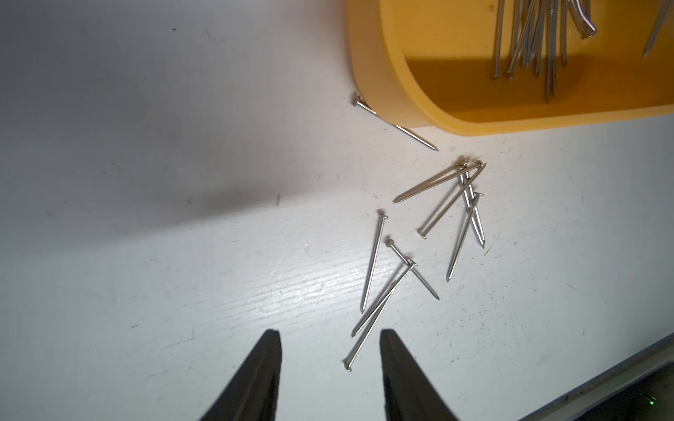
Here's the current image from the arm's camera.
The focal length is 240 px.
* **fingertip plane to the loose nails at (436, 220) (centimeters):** 10.2
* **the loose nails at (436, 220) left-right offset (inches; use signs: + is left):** -3.3
